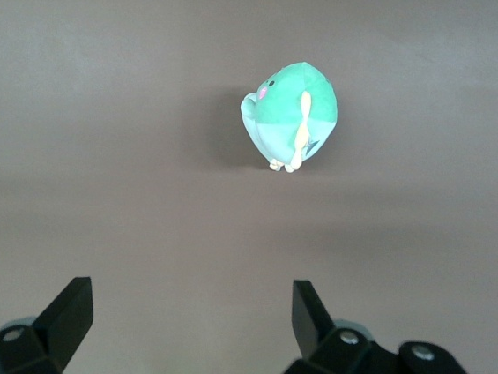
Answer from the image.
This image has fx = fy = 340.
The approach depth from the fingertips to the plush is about 0.249 m.
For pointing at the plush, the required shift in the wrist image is up.
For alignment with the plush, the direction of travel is right.
